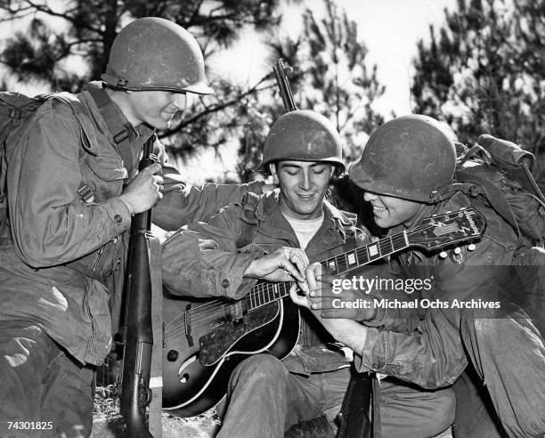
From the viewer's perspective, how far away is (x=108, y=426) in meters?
5.28

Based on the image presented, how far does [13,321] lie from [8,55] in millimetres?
6334

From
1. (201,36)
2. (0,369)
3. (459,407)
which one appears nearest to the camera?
(0,369)

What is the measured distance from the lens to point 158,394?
4.18 meters

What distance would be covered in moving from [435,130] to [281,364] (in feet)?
5.26

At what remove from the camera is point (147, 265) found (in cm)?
429

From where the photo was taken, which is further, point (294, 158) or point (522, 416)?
point (294, 158)

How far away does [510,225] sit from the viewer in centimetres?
417

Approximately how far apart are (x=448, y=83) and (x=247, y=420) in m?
7.27

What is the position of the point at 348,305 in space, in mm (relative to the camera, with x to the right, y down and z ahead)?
(405, 461, 4246)

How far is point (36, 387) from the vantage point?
12.8ft

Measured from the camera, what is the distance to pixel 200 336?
5.03 meters

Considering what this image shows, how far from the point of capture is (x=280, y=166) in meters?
5.30

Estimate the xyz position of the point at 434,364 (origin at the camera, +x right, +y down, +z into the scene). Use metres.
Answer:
(0.86, 0.77, 4.25)

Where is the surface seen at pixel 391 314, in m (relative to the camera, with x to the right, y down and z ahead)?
(0.67, 0.54, 4.52)

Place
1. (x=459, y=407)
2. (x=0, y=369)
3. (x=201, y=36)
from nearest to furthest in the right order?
(x=0, y=369) → (x=459, y=407) → (x=201, y=36)

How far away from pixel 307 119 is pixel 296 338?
5.04 feet

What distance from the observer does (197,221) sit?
5.30 m

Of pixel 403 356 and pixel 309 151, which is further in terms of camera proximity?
pixel 309 151

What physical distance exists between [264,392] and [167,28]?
2.14m

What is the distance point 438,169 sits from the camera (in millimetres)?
4500

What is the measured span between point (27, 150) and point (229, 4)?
6.62 m
